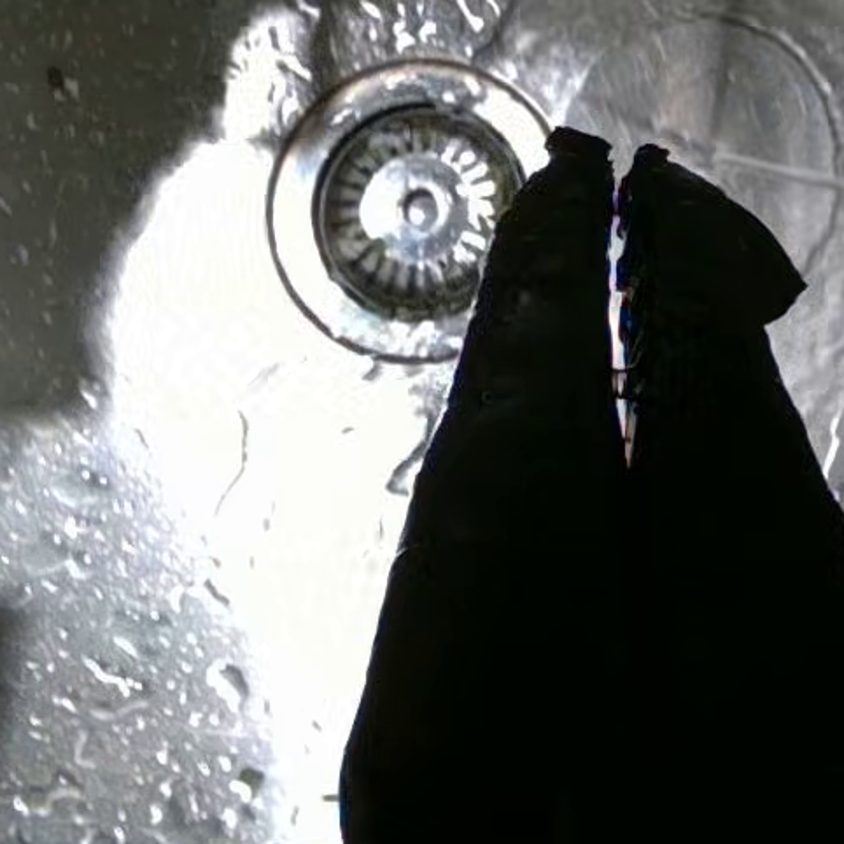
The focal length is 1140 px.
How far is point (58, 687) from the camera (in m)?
0.453
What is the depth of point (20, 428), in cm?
42.8
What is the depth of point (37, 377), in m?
0.426
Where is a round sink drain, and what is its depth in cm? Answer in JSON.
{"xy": [410, 156], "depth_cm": 44.8}
